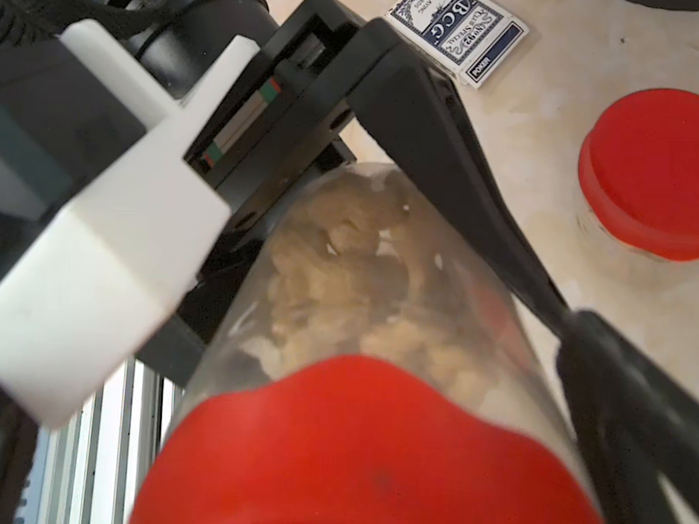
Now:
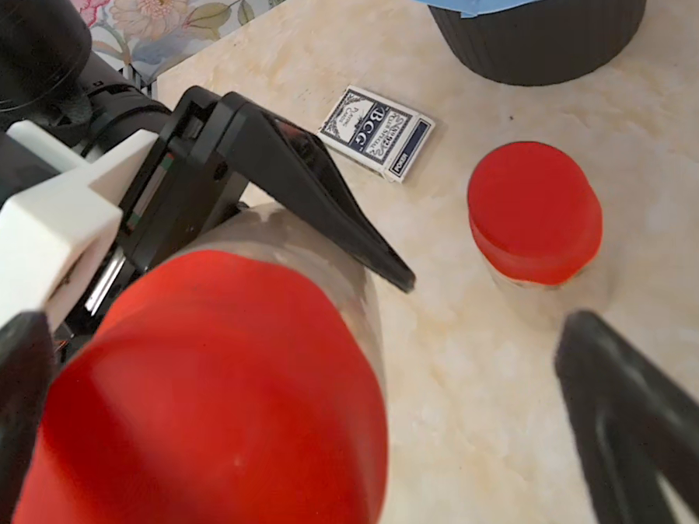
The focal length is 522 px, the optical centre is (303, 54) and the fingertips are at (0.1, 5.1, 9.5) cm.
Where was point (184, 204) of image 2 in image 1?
[285, 151]
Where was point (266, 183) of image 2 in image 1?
[397, 151]
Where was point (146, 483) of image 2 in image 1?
out of view
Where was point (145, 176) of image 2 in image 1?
[233, 101]
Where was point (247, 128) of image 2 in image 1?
[398, 79]
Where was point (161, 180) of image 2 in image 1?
[258, 114]
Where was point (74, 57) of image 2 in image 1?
out of view
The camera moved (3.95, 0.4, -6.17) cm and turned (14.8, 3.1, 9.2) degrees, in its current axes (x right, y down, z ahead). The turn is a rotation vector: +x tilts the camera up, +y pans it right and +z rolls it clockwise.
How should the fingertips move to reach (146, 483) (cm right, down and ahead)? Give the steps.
Match in image 1: out of view, so can't triangulate
Depth ≈ 8.2 cm
Right of the camera ≈ -2.5 cm
Down from the camera ≈ 6.3 cm
Offset = (right, down, depth) - fingertips = (-2.5, 6.3, 8.2) - (0.1, 5.1, 9.5) = (-2.6, 1.2, -1.3) cm
Between the fingers? maybe
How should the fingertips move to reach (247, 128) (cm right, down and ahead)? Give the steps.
Match in image 1: (398, 79)
Lens distortion: small
Without the rotation = (398, 79) rotated by (-14.8, -3.1, -9.2) degrees = (386, 203)
Disparity in x = 386 - 247 = 139 px
Pixels from centre = 386 - 303 = 83 px
Depth = (focal length × move right - pixels from centre × move ahead) / disparity = (522 × 3.95 - 83 × (-6.17)) / 139 = (2061.9 - (-512.11)) / 139 = 2574.01 / 139 = 18.5 cm
Right of the camera = (x - centre x) × depth / focal length = (247 - 303) × 18.5 / 522 = -2.0 cm
Down from the camera = (y - centre y) × depth / focal length = (128 - 54) × 18.5 / 522 = 2.6 cm
Offset = (right, down, depth) - fingertips = (-2.0, 2.6, 18.5) - (0.1, 5.1, 9.5) = (-2.1, -2.5, 9.0) cm
Between the fingers? no
